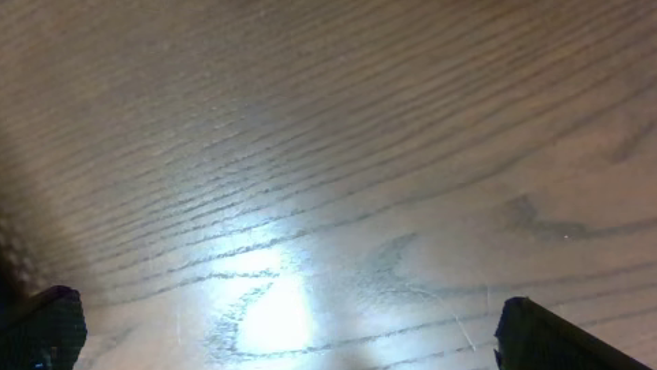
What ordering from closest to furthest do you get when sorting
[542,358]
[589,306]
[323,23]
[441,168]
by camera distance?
[542,358], [323,23], [441,168], [589,306]

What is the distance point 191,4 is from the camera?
18.7cm

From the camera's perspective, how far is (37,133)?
0.20 m

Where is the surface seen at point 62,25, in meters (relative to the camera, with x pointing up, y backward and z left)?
(0.072, -0.186, 0.120)

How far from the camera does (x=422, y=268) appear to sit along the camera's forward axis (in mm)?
235

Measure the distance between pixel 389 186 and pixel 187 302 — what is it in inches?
4.85

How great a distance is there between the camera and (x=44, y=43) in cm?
18.7

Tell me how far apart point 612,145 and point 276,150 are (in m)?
0.16

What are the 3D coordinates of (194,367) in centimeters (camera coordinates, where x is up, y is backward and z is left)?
(-10.3, -24.8, 7.6)

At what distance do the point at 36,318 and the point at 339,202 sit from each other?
0.509 feet

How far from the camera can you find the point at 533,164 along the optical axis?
22.0 cm

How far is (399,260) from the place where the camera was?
23.3 cm

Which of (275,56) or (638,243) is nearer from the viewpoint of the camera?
(275,56)

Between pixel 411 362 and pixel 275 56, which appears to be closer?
pixel 275 56

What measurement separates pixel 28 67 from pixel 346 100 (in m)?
0.15

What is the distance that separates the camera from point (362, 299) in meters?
0.24

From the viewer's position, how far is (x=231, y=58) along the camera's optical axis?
0.640 feet

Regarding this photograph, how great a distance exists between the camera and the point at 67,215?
0.21m

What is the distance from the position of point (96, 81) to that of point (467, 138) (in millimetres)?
176

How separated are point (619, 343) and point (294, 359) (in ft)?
0.57

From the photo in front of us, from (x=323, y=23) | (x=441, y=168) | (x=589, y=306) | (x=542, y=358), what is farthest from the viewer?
(x=589, y=306)

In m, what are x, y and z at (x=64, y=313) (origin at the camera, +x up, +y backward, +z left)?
(-0.027, -0.089, 0.055)

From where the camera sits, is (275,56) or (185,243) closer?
(275,56)
